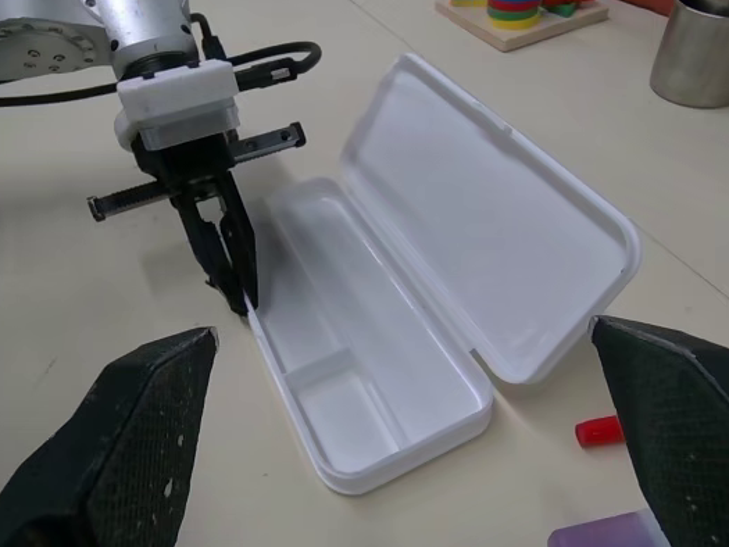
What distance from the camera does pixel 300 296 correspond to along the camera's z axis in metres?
0.318

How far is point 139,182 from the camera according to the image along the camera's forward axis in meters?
0.402

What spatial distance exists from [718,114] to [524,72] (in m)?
0.156

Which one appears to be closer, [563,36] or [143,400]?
[143,400]

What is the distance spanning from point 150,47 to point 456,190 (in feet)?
0.560

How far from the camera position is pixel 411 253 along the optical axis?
0.326 m

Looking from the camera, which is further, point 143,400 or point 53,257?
point 53,257

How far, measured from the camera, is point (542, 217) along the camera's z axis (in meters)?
0.249

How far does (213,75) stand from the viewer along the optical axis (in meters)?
0.234

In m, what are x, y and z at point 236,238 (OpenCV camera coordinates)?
(-0.070, -0.019, 0.300)

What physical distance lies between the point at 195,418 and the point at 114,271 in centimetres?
28.4

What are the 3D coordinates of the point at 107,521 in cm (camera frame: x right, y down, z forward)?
(-2.9, 2.8, 5.9)

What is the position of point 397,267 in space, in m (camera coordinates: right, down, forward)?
(0.020, -0.003, 0.329)

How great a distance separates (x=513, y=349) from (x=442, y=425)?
0.050 m

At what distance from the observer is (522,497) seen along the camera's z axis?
0.775ft

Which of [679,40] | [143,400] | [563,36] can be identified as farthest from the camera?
[563,36]

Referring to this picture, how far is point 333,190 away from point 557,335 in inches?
7.70

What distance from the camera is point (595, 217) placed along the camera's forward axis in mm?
230

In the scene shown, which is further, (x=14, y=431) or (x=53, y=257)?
(x=53, y=257)

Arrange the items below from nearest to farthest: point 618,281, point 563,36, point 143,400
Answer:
point 143,400, point 618,281, point 563,36

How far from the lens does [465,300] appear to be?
0.947 feet

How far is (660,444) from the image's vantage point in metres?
0.081

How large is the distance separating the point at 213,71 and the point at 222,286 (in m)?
0.116
